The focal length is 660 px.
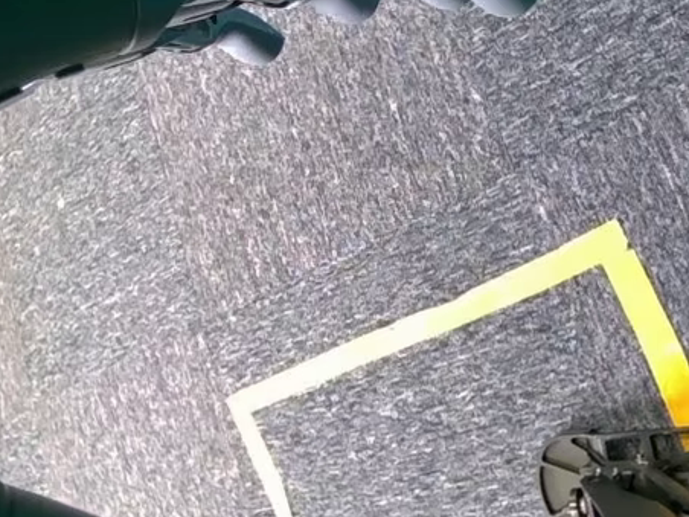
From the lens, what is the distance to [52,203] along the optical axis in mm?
991

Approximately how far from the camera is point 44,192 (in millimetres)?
1002

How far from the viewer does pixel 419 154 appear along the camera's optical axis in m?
0.65

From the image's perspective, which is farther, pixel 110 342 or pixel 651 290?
pixel 110 342

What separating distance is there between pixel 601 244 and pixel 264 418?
409 mm

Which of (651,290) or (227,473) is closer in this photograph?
(651,290)

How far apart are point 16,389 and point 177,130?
0.50 metres

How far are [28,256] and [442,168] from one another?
700 mm

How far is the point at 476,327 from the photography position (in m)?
0.61

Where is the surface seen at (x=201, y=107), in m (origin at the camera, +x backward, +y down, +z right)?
(-0.825, -0.188, -0.178)

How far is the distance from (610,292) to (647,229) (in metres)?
0.06

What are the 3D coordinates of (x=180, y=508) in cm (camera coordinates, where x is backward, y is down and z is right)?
(-80.7, 30.8, -20.1)

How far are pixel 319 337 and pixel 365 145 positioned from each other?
209mm

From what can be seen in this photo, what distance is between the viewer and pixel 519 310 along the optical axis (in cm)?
58.7

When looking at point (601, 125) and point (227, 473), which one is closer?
point (601, 125)

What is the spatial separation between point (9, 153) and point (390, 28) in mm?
703

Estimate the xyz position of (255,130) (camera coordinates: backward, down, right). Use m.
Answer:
(-0.773, -0.150, -0.104)

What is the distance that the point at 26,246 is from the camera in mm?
1022

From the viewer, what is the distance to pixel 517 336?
0.59 meters

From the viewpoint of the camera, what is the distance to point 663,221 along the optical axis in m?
0.53

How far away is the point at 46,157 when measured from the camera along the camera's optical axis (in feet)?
3.29
